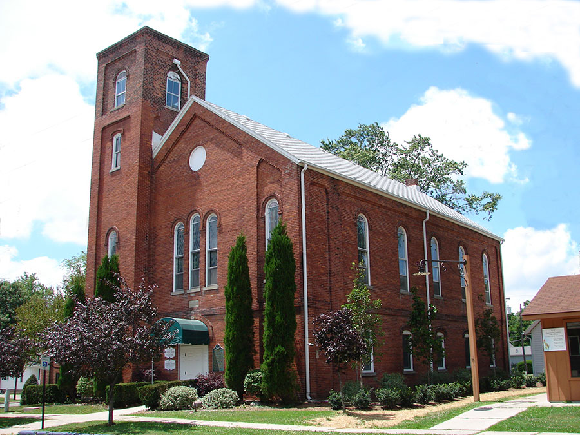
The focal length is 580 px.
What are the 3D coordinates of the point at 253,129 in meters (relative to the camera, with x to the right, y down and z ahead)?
(-1.47, -3.55, 23.44)

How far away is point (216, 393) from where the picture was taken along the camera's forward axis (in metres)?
19.8

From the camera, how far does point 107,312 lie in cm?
1756

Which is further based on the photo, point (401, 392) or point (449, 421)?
point (401, 392)

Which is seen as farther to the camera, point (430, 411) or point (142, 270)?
point (142, 270)

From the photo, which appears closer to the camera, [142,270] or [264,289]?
[264,289]

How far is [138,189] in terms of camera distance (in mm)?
26359

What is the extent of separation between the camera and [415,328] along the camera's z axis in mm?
23625

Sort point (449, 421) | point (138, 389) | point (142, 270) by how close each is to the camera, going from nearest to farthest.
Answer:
1. point (449, 421)
2. point (138, 389)
3. point (142, 270)

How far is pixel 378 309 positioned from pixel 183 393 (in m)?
8.41

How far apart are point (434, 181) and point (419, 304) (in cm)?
2641

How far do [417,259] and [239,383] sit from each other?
11.0m

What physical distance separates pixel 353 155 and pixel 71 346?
3448cm

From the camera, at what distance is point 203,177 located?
80.8ft

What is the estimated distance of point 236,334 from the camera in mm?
20500

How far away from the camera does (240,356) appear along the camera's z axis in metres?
20.4

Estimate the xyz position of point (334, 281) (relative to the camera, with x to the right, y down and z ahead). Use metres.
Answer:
(1.62, 2.33, 21.31)

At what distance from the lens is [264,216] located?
21953 millimetres

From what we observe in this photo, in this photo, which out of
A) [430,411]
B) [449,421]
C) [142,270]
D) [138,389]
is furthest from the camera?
[142,270]

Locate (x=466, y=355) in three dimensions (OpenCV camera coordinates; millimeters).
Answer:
(9139, 7125, 30094)

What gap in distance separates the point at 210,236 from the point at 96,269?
721 cm

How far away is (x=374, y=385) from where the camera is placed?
73.4ft

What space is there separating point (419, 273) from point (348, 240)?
426 centimetres
